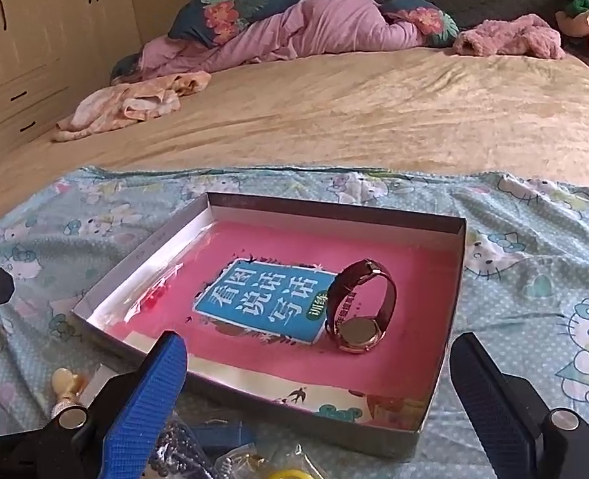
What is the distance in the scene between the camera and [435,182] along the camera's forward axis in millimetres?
484

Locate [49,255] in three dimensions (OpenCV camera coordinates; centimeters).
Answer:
(-34.9, 2.4, 48.6)

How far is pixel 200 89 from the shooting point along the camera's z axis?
123.1 centimetres

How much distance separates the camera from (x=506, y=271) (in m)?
0.321

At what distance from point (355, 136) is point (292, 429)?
0.525 m

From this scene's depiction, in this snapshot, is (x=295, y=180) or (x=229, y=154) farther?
(x=229, y=154)

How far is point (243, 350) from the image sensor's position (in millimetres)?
305

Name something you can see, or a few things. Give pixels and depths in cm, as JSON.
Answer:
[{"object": "dark red watch", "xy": [361, 305], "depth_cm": 32.3}]

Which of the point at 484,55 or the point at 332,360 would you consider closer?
the point at 332,360

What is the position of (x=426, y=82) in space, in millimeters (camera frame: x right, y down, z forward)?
(331, -401, 912)

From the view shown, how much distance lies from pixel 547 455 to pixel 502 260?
1.005 feet

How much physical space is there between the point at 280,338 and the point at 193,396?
0.084 m

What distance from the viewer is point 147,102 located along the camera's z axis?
1.086 metres

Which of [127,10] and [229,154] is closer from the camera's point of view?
[229,154]

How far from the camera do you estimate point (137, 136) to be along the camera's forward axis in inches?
35.39

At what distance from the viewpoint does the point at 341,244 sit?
0.402m

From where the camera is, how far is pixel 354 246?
0.394 meters

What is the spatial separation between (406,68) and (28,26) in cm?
223.0
